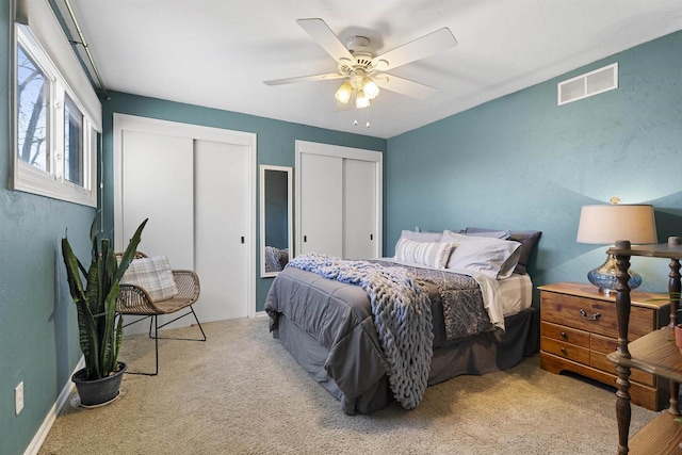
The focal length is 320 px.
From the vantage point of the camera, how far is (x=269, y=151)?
402 cm

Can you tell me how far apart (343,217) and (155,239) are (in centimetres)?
237

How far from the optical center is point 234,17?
2.06 m

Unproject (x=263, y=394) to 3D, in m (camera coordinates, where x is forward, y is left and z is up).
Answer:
(2.12, 0.50, -1.09)

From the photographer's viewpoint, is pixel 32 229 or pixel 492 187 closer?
pixel 32 229

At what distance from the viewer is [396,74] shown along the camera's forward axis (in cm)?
280

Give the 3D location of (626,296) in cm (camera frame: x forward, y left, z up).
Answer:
(107, -94, -23)

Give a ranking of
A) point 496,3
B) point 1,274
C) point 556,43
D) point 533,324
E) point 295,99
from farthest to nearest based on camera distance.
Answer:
point 295,99 → point 533,324 → point 556,43 → point 496,3 → point 1,274

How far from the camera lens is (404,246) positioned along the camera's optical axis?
3510 mm

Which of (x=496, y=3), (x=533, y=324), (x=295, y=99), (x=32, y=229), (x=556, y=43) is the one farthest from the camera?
(x=295, y=99)

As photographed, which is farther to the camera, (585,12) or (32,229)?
(585,12)

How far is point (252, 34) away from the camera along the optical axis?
224 centimetres

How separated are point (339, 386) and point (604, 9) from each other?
9.04 ft

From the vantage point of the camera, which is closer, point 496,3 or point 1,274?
point 1,274

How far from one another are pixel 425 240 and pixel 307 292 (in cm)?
162

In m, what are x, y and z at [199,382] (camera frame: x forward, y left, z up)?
(2.29, 1.00, -1.09)

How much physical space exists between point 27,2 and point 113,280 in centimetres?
148

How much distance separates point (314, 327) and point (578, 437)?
61.5 inches

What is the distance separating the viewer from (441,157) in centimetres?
402

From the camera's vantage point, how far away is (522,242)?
2.93 m

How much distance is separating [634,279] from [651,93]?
133 centimetres

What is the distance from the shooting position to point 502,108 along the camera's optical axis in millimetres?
3295

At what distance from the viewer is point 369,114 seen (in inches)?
150
